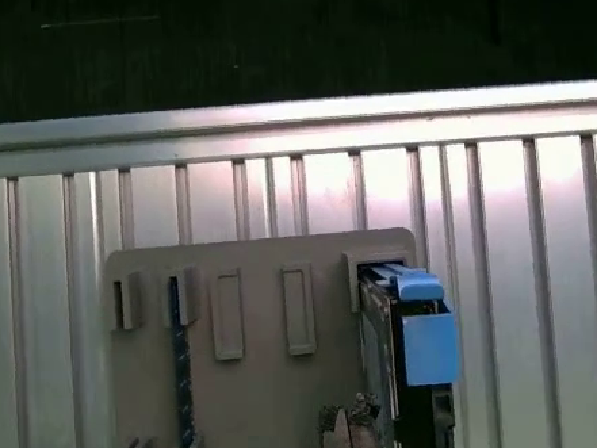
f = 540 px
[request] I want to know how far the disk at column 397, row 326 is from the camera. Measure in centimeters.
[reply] 21.1 centimetres.
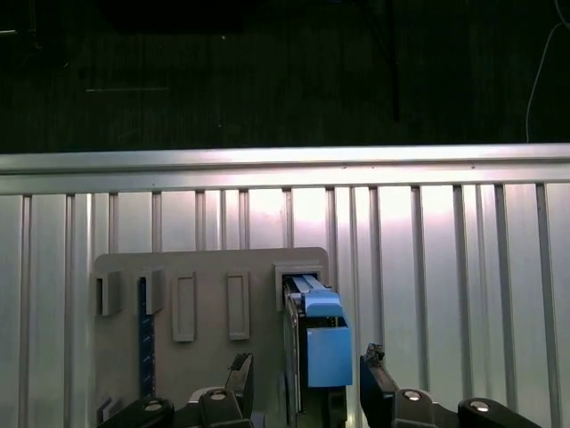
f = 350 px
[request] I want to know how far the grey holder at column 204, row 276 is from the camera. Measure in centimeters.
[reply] 30.7 centimetres.
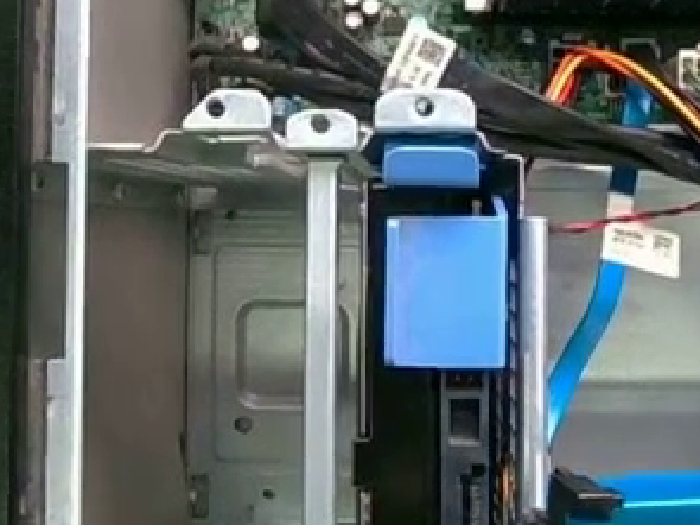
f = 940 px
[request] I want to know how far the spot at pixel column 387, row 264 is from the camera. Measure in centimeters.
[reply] 16.3 centimetres.
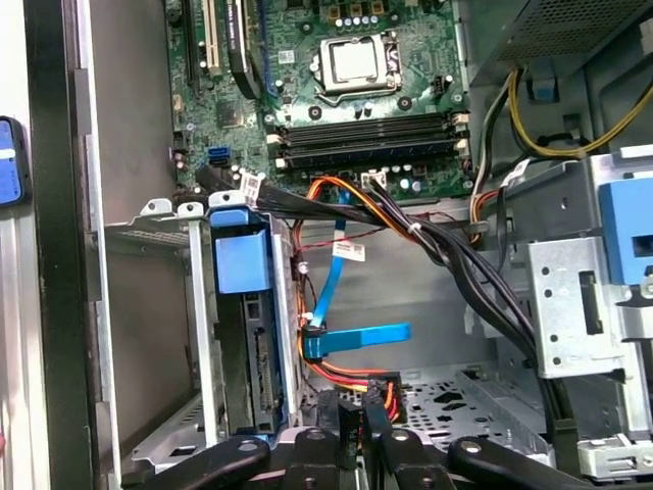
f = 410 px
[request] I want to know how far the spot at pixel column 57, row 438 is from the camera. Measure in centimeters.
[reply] 17.1 centimetres.
